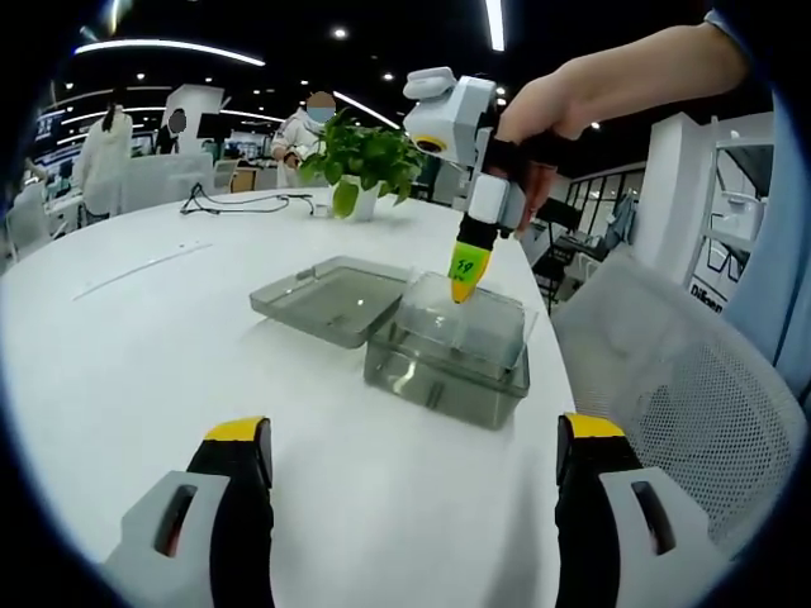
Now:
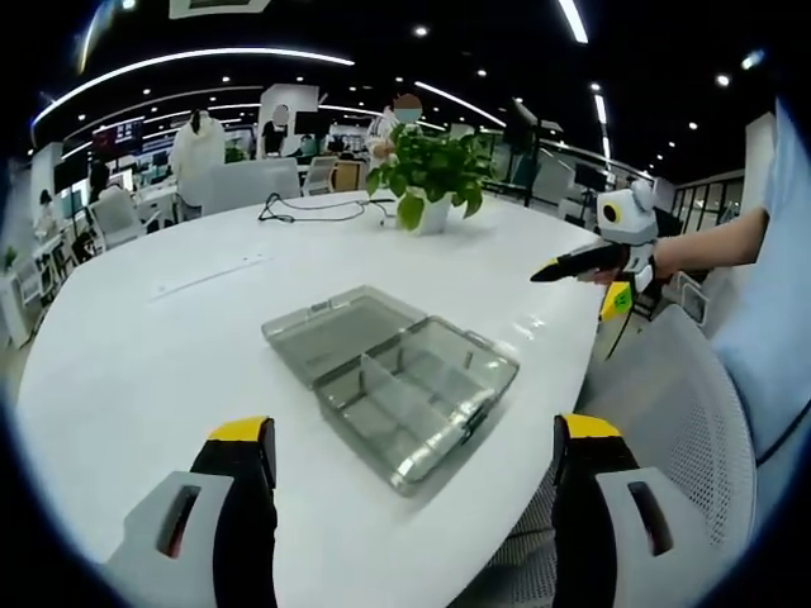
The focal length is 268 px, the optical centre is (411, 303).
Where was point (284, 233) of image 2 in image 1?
[214, 224]
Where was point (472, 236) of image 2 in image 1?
[398, 223]
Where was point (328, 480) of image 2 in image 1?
[416, 444]
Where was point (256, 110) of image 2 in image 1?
[160, 115]
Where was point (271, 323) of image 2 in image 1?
[261, 291]
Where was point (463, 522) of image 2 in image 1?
[545, 434]
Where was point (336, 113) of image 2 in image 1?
[235, 118]
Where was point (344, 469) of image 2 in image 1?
[422, 426]
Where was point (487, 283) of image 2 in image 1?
[434, 258]
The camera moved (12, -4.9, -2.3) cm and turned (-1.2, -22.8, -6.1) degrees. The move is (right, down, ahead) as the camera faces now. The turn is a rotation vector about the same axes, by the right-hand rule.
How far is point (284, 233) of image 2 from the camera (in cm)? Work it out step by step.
Match in image 1: (214, 224)
Lens distortion: too large to triangulate
Depth ≈ 63.4 cm
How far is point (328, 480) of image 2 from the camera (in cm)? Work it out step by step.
Match in image 1: (416, 444)
Lens distortion: too large to triangulate
Depth ≈ 17.0 cm
